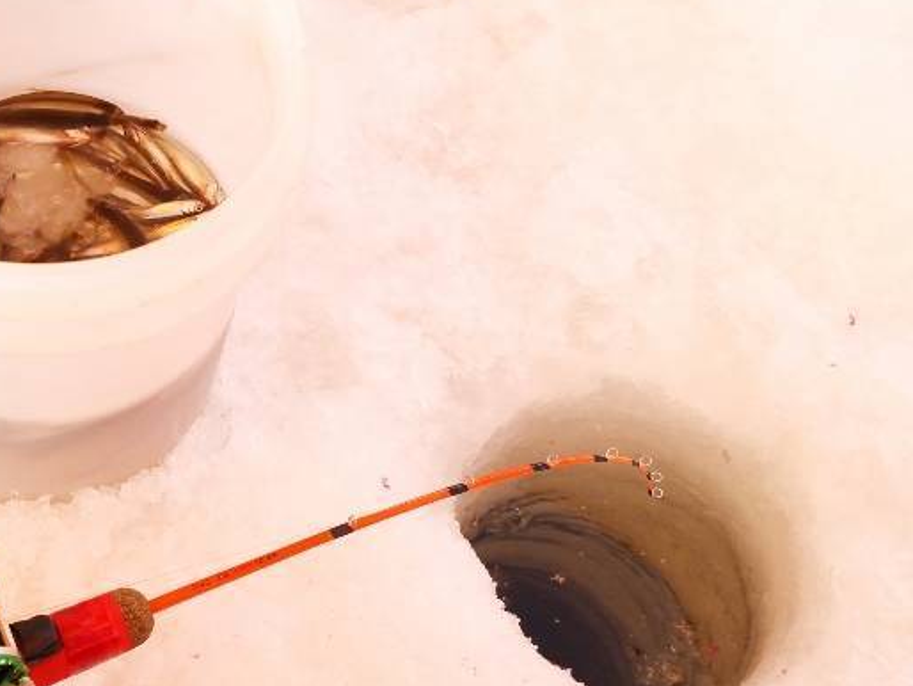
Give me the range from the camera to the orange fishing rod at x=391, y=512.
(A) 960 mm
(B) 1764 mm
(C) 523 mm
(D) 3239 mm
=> A
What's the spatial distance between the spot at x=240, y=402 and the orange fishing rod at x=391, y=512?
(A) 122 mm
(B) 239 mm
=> A
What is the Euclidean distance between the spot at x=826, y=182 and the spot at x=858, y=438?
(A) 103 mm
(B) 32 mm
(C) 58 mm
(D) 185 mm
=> D
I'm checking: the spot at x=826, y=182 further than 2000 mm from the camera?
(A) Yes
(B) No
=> B
